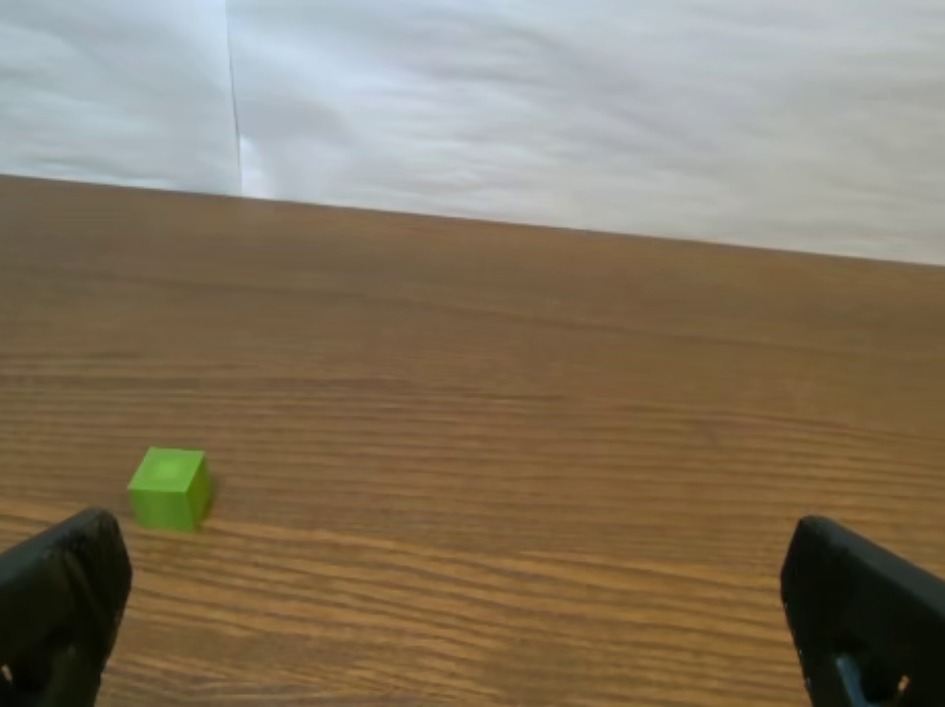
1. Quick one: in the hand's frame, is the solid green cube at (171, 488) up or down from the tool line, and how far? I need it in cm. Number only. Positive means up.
-12.2
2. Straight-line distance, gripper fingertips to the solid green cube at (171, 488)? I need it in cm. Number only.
23.5
